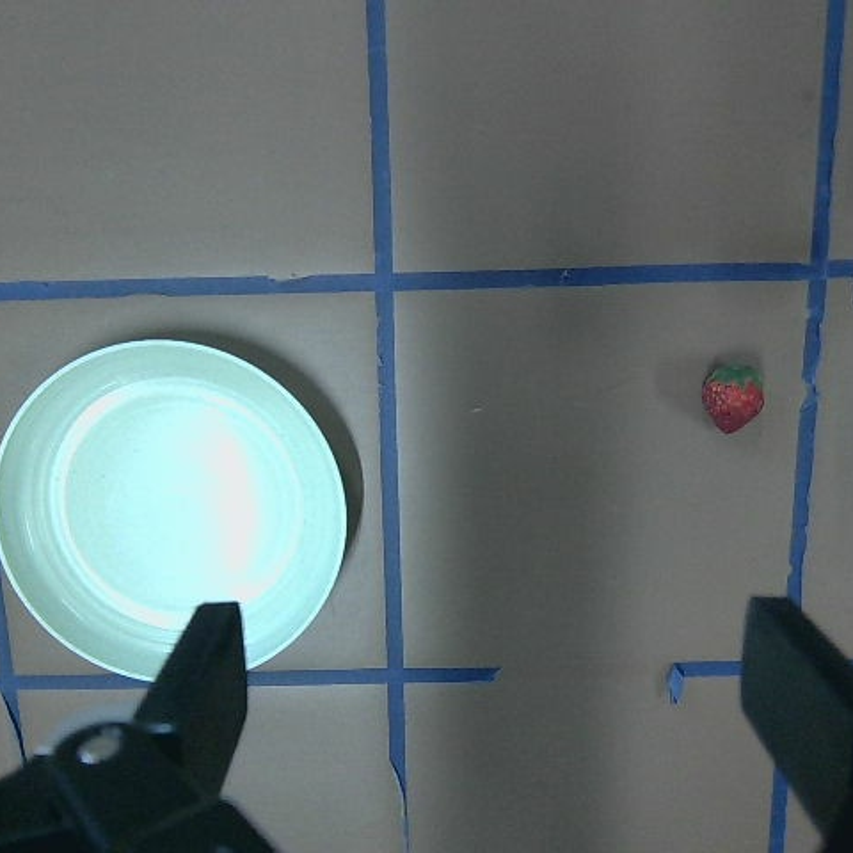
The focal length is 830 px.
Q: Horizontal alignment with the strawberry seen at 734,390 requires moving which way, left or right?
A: right
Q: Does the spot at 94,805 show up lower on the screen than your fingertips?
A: yes
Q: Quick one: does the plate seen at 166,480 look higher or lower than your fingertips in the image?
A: higher
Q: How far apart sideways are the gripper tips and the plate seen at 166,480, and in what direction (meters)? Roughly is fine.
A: left: 0.17 meters
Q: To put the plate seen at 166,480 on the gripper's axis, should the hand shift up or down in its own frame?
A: down
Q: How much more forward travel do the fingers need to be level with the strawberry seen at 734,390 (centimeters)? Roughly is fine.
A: 29 centimeters
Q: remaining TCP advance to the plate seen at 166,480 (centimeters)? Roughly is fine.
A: 31 centimeters
